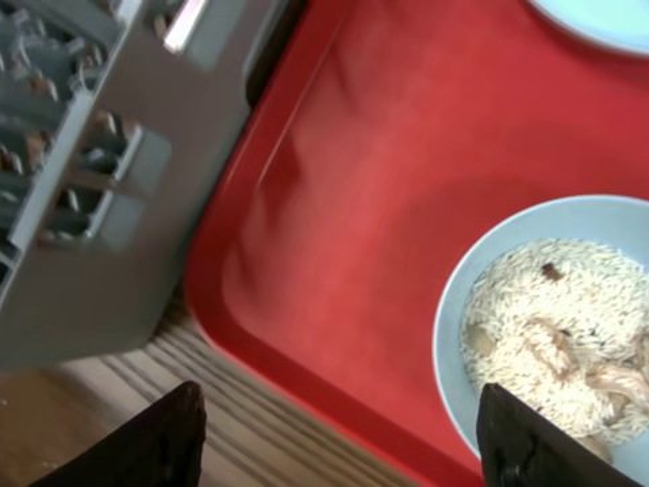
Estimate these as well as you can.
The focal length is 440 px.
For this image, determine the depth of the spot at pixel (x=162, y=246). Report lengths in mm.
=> Approx. 236 millimetres
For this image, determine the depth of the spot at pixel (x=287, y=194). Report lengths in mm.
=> Approx. 244 millimetres
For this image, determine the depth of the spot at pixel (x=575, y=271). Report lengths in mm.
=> Approx. 197 millimetres
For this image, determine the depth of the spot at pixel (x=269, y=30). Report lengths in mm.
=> Approx. 220 millimetres
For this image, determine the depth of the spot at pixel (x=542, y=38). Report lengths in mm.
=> Approx. 214 millimetres
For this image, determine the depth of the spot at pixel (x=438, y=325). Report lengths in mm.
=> Approx. 200 millimetres
